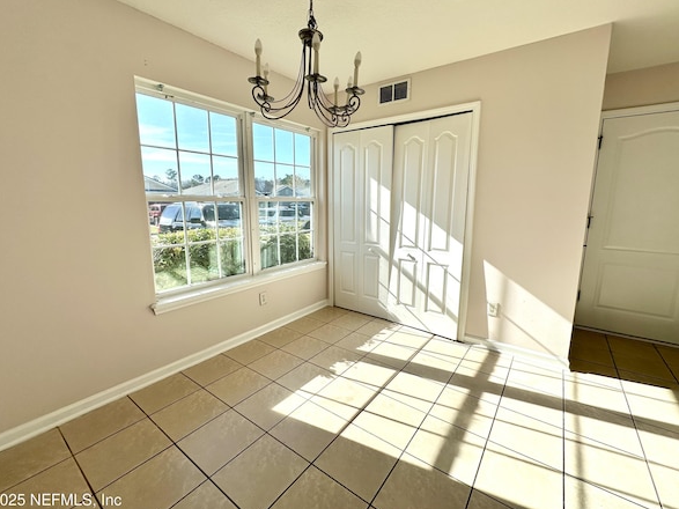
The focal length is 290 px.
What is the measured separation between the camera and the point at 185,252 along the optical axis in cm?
239

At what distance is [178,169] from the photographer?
2.27 meters

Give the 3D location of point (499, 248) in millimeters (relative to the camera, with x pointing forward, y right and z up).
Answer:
(2471, 1394, 59)

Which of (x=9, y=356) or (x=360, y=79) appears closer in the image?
(x=9, y=356)

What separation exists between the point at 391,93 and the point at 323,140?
0.93 meters

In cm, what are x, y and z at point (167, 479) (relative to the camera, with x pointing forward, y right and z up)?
(144, -82, -108)

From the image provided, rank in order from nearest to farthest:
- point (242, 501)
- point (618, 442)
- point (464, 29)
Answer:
point (242, 501) < point (618, 442) < point (464, 29)

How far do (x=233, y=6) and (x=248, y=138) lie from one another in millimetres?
979

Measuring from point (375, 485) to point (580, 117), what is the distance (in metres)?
2.70

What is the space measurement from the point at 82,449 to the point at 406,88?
352 centimetres

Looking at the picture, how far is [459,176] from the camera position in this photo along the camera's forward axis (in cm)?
256

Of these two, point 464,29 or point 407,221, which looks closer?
point 464,29

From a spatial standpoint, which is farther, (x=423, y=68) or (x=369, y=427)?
(x=423, y=68)

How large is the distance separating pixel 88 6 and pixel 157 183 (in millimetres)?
1042

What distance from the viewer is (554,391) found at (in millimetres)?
2047

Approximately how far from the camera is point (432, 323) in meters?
2.94

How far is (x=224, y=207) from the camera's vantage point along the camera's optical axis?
8.56ft

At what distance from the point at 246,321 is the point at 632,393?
10.1 feet

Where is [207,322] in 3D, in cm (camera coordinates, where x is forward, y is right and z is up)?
(250, -111, -57)

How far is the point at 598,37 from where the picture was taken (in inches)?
74.7

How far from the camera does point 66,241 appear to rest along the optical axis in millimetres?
1761

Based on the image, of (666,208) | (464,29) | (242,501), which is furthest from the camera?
(666,208)

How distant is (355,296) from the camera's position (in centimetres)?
350
